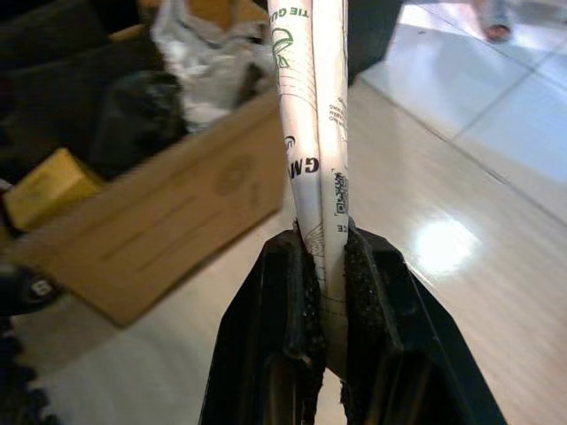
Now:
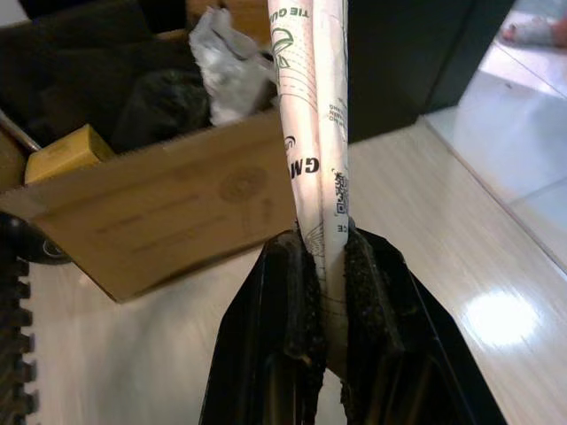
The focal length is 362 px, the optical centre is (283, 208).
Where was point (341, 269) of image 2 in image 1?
on the gripper
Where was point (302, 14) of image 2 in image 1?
moved
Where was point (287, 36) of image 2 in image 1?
moved
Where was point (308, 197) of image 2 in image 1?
moved
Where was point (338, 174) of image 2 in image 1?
moved
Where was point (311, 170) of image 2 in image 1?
moved
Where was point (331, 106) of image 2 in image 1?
moved
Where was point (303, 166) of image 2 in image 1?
moved
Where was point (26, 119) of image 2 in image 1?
out of view
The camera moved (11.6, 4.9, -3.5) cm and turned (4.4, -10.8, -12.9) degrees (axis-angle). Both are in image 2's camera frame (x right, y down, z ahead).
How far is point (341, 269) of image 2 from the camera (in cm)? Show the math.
Same point in image 1: it moves with the camera, so can't triangulate
Estimated depth: about 8.0 cm
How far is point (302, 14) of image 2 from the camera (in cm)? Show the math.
Same point in image 1: it moved, so can't triangulate
Estimated depth: about 9.0 cm
